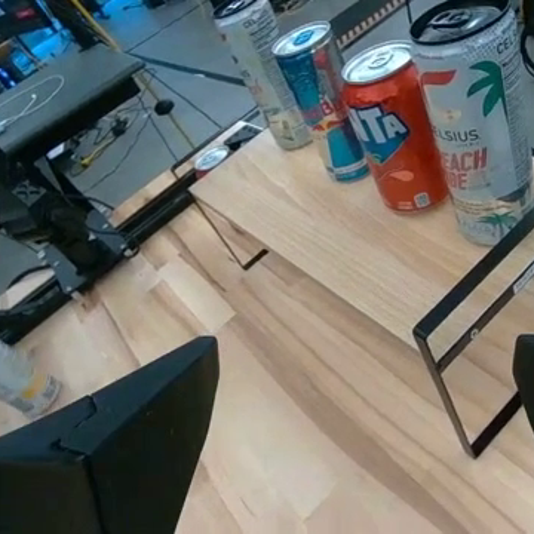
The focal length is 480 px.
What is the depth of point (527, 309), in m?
0.472
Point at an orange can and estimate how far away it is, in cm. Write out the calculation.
Position in the image: (387, 116)
Opposite edges: (371, 48), (413, 211)
Size in the image = sqrt((413 - 371)^2 + (211 - 48)^2) = 168 px
Physical size: about 12.7 cm
Depth = focal length * physical size / size in the image = 480 * 12.7 / 168 = 36.3 cm
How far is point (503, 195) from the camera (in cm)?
30.9
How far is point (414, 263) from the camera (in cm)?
36.4
